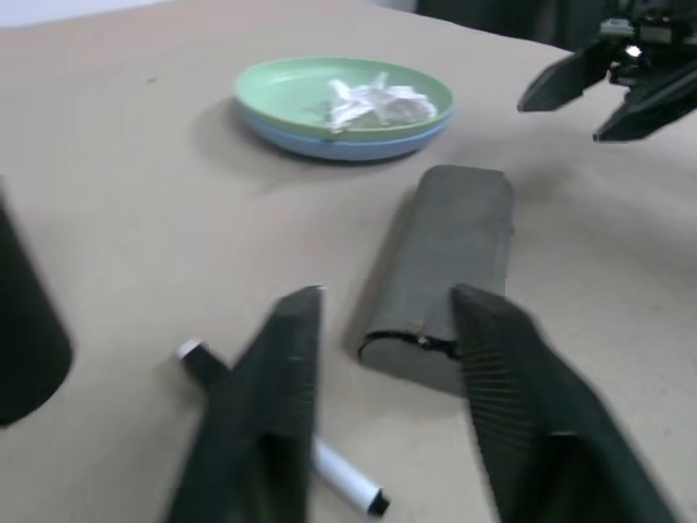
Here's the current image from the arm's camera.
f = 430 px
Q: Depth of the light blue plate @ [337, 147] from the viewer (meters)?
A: 0.312
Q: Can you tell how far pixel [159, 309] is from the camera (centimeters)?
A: 21.6
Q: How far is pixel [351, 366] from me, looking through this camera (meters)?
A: 0.198
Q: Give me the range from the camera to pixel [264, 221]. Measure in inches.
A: 10.9
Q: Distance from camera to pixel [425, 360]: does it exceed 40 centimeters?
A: No.
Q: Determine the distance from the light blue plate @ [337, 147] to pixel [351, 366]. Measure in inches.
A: 6.9
